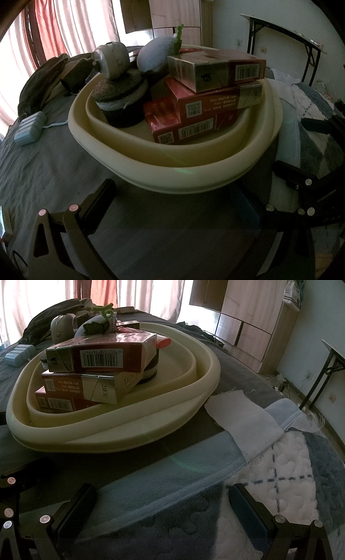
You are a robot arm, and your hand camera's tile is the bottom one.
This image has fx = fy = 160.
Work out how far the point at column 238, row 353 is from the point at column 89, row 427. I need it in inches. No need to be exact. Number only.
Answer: 74
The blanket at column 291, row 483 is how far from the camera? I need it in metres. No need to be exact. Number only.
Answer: 0.11
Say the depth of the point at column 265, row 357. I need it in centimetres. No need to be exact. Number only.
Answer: 136
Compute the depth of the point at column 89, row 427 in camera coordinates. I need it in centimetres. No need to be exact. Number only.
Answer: 9
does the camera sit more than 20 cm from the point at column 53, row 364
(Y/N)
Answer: N
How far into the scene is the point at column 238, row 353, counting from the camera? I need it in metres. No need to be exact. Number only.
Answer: 1.60
